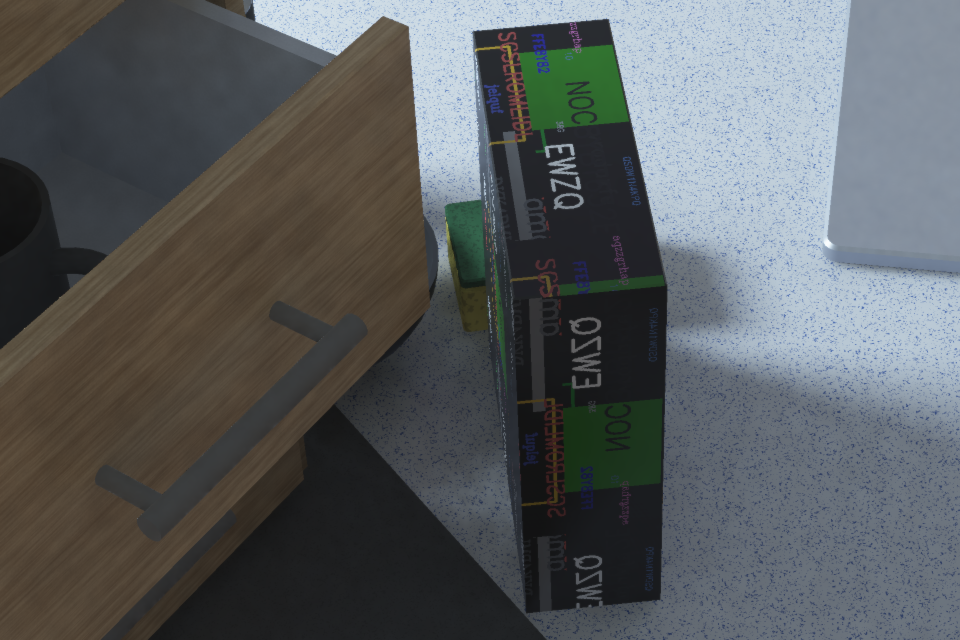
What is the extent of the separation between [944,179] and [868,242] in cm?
6.7

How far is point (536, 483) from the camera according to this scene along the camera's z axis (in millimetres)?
1020

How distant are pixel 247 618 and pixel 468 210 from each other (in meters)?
0.26

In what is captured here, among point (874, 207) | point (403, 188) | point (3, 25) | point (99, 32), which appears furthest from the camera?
point (874, 207)

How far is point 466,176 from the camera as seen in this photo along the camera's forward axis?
51.30 inches

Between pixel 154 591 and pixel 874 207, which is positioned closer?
pixel 154 591

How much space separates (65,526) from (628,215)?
28.5cm

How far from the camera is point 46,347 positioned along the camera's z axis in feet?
2.50

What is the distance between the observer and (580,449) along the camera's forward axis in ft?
3.31

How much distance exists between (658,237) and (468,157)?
12.4 cm

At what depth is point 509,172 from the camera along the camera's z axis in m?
0.99

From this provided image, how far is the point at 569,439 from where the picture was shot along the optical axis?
1.00 m

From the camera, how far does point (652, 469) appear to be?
1.02m

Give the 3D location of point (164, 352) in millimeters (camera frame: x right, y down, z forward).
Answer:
(-111, 11, 822)

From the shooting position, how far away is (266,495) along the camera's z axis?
110.5 centimetres

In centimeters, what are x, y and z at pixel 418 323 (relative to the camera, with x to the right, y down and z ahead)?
(-3.1, 0.2, 117.3)

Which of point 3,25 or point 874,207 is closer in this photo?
point 3,25

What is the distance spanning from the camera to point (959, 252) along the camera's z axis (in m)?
1.23

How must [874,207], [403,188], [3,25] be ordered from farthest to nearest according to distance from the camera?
[874,207]
[403,188]
[3,25]

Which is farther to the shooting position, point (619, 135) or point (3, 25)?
point (619, 135)

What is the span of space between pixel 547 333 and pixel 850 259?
1.079ft

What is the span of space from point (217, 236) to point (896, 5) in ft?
2.19

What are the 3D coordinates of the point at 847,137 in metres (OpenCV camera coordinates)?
(0.203, -0.101, 1.295)
